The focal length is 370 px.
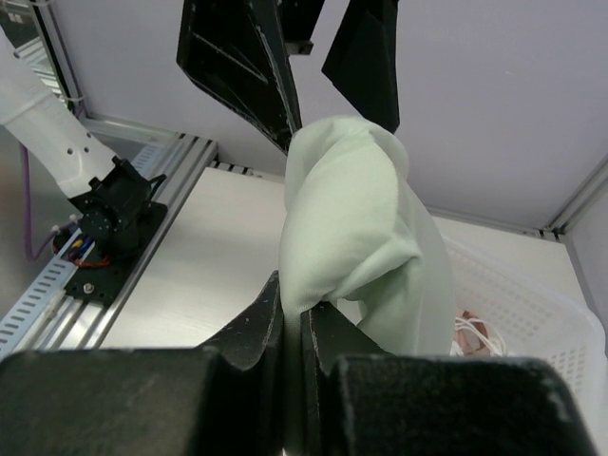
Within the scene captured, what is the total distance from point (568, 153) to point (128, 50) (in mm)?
810

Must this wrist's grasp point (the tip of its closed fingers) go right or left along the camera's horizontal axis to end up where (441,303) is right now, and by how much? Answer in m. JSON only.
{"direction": "right", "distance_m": 0.054}

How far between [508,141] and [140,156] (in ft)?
2.250

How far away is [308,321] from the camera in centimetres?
9.5

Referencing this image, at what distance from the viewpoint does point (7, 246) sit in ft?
1.831

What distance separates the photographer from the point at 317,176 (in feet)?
0.399

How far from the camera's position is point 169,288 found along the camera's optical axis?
0.541 meters

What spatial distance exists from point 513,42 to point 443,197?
0.309 metres

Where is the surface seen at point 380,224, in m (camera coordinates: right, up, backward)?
(0.021, 0.002, -0.100)

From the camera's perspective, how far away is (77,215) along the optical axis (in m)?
0.615

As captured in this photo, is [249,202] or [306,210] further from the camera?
[249,202]

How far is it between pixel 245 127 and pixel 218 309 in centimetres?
38.4

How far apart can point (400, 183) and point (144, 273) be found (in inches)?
20.55

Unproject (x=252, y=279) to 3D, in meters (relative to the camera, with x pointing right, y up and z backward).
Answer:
(-0.079, -0.074, -0.567)

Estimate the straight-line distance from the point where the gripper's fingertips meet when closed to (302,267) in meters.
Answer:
0.050

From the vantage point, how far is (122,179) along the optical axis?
0.480m

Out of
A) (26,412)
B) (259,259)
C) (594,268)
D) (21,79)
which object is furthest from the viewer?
(594,268)

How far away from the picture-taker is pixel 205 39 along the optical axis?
191mm

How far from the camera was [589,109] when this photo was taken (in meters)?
0.591

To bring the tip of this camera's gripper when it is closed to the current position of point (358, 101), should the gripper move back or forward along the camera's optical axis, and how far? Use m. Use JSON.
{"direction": "forward", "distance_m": 0.096}

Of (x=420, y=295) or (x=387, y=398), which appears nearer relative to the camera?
(x=387, y=398)

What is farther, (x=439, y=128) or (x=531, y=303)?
(x=439, y=128)

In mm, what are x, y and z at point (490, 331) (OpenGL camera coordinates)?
(270, -144, -533)

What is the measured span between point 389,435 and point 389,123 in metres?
0.224

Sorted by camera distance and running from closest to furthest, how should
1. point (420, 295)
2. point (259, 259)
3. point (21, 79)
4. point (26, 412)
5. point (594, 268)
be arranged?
point (26, 412)
point (420, 295)
point (21, 79)
point (259, 259)
point (594, 268)

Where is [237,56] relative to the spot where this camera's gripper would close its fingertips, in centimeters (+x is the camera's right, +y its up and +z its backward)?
(-3.0, 10.8, -3.7)

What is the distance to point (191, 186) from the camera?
687 millimetres
